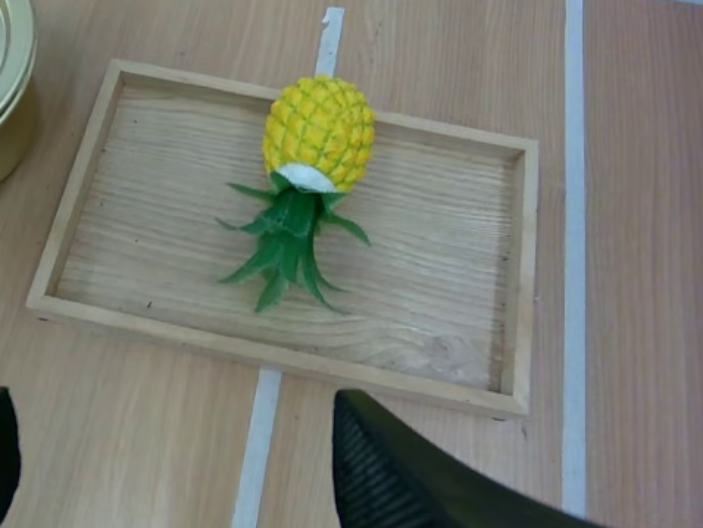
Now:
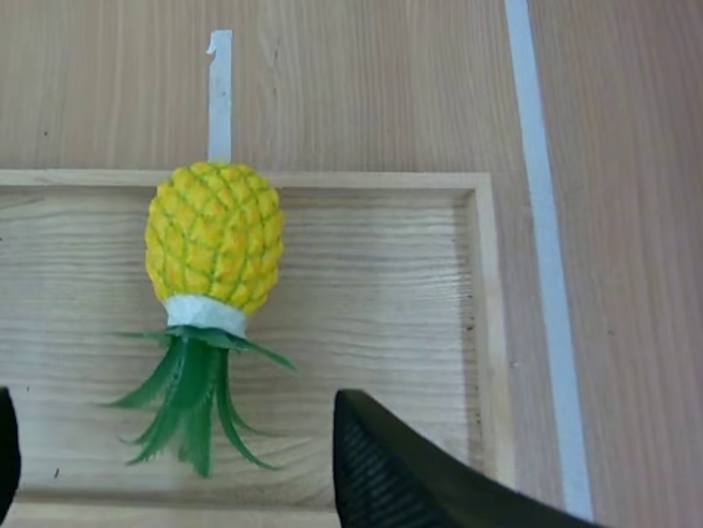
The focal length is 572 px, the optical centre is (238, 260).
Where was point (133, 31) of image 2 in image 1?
out of view
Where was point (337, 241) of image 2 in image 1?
[407, 174]
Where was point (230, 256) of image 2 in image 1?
[337, 139]
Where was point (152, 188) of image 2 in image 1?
[270, 99]
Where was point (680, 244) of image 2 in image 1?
[682, 234]
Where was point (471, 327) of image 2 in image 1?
[506, 258]
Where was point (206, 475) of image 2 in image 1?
[273, 329]
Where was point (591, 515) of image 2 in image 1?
[584, 427]
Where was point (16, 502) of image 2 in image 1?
[116, 314]
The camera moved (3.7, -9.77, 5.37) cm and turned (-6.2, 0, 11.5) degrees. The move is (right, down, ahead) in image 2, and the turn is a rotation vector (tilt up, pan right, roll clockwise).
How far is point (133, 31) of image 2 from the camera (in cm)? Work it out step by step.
Same point in image 1: out of view, so can't triangulate
Estimated depth ≈ 31.9 cm
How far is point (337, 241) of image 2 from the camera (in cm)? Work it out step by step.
Same point in image 1: (407, 174)
Lens distortion: small
With the camera's turn undone = (407, 174) rotated by (6.2, 0, -11.5) degrees = (384, 77)
Disparity in y = 77 − 241 = -164 px
Pixels from centre = 77 − 260 = -183 px
Depth = (focal length × move down − pixels from centre × move ahead) ÷ disparity = (572 × (-9.77) − (-183) × 5.37) ÷ (-164) = (-5588.44 − (-982.71)) ÷ (-164) = -4605.73 ÷ (-164) = 28.1 cm
